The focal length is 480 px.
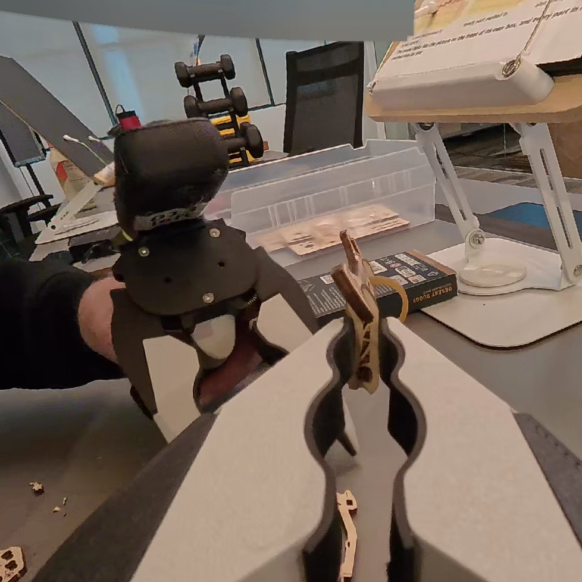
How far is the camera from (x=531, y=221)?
0.58 meters

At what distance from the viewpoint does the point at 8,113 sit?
9.695 ft

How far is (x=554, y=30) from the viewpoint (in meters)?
0.29

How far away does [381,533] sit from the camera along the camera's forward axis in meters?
0.21

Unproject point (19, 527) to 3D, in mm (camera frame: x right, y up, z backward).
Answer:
(-151, -139, -285)

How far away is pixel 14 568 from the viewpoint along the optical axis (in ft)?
0.84

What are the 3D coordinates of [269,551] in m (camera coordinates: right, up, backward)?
(-0.003, -0.037, -0.064)

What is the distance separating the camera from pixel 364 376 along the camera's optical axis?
14.4 centimetres

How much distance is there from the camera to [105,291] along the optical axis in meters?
0.34

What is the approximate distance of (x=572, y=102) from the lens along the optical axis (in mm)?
258

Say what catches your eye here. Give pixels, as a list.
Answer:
- upright wooden sub-assembly [360,328]
